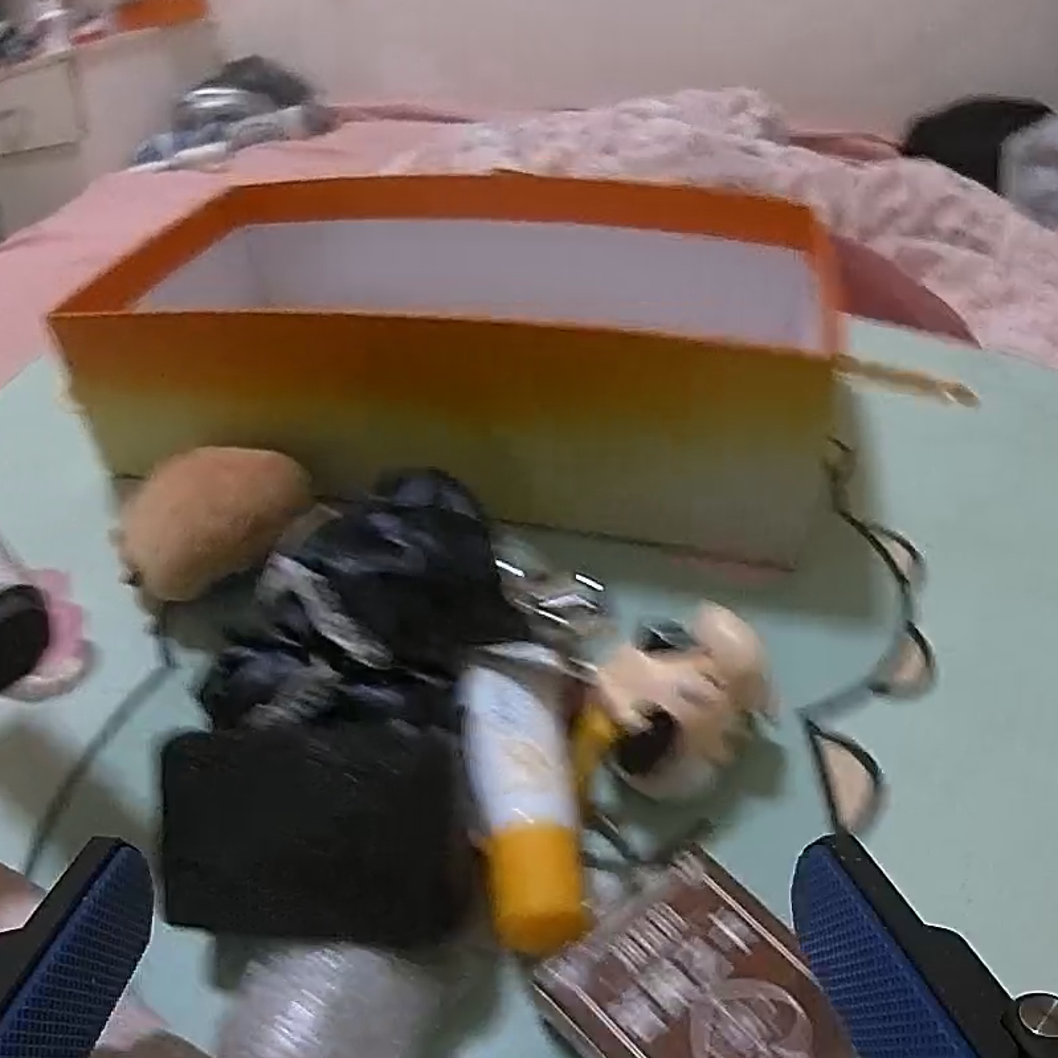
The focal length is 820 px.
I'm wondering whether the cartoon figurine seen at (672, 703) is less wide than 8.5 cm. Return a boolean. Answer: True
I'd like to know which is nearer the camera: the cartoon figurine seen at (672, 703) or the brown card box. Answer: The brown card box is nearer the lens.
